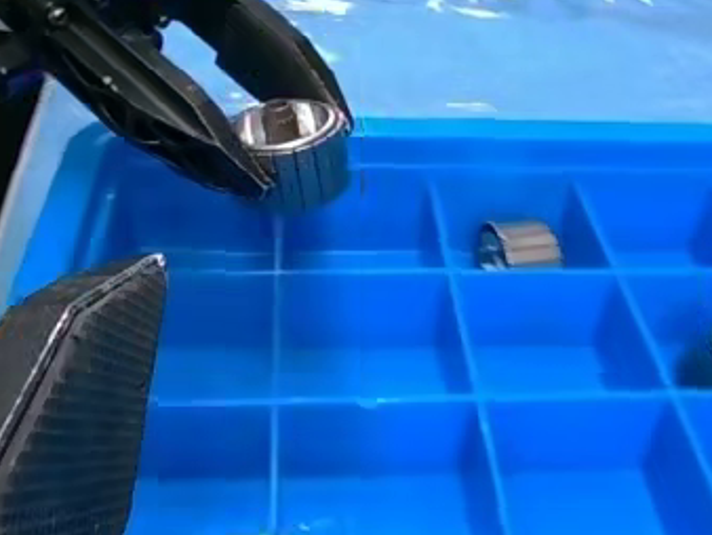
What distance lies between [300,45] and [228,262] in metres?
0.079

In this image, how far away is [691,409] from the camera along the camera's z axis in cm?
22.6

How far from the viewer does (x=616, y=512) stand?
0.229 m

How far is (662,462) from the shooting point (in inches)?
8.93

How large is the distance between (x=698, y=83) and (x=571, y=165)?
20.1cm

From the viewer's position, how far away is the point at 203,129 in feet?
0.691

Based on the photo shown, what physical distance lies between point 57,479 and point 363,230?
0.221m

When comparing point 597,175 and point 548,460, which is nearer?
point 548,460

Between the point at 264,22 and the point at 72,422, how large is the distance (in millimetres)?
202

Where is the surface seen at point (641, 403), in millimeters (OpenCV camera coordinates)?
(76, 36, 224)

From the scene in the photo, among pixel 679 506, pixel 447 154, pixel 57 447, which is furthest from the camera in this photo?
pixel 447 154

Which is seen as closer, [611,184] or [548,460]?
[548,460]

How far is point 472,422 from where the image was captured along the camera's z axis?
224mm

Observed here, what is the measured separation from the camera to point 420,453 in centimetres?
23.1

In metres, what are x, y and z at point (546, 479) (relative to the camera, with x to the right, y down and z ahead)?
(0.053, 0.059, 0.235)

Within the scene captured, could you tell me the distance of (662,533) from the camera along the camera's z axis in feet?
0.737

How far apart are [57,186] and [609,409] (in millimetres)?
171

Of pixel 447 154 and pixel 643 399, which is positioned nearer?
pixel 643 399

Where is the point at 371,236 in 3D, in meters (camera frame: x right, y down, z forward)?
(0.005, -0.011, 0.290)

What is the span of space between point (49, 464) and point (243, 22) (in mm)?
210

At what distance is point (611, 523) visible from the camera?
0.743ft

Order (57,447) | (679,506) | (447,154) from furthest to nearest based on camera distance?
(447,154), (679,506), (57,447)

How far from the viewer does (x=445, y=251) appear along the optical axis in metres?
0.272
